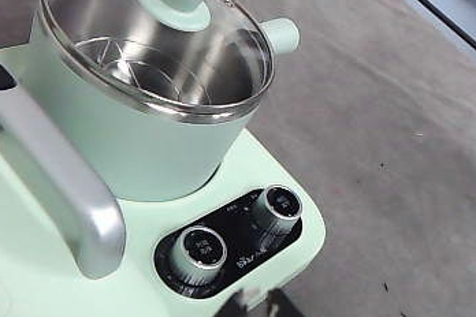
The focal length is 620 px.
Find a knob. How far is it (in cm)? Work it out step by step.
Location: (197, 256)
Opposite edges: (184, 282), (210, 229)
Size in pixels = sqrt((210 - 184)**2 + (282 - 229)**2) = 59 px
Real size ~ 3.7 cm
Depth = focal length * real size / size in pixels = 620 * 3.7 / 59 = 38.9 cm
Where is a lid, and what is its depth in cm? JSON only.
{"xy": [133, 32], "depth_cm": 47.0}
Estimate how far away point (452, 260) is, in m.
0.61
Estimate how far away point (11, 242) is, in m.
0.32
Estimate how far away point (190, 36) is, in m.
0.40
